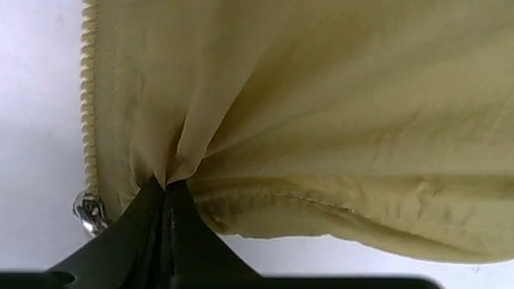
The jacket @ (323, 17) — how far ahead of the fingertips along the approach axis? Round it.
Approximately 2 cm
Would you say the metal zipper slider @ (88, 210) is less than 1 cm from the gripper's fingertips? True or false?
False
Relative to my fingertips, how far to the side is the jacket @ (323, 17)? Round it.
4 cm to the right
